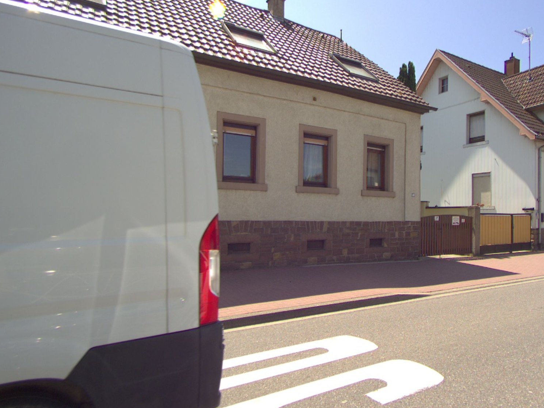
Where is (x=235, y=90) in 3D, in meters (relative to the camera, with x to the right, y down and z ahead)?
(-0.22, -0.66, 2.18)

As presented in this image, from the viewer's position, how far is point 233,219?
6.77 ft

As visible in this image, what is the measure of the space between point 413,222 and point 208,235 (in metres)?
10.5

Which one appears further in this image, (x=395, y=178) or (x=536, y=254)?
(x=536, y=254)

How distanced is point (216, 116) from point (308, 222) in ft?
24.3

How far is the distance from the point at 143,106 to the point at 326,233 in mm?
8079

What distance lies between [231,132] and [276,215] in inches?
21.6

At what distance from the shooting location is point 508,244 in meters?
14.1

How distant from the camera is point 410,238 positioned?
1119 centimetres

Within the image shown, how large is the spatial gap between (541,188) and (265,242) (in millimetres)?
17609

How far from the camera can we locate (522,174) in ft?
49.5

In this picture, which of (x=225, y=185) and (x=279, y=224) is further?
(x=279, y=224)

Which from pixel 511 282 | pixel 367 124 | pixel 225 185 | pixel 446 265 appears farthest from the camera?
pixel 367 124

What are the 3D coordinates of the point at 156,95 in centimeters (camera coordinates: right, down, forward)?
(-61, -55, 194)

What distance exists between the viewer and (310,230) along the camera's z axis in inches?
367

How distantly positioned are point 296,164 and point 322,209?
1396 mm

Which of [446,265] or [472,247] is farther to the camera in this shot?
[472,247]

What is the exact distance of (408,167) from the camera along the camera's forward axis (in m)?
11.1

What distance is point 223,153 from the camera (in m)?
2.09

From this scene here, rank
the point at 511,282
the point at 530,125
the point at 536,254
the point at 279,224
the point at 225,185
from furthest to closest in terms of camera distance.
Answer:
the point at 530,125
the point at 536,254
the point at 511,282
the point at 279,224
the point at 225,185

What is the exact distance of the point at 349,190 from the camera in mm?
10006

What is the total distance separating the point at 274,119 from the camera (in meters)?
2.30

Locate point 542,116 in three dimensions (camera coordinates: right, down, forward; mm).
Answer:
(12771, -3976, 16377)
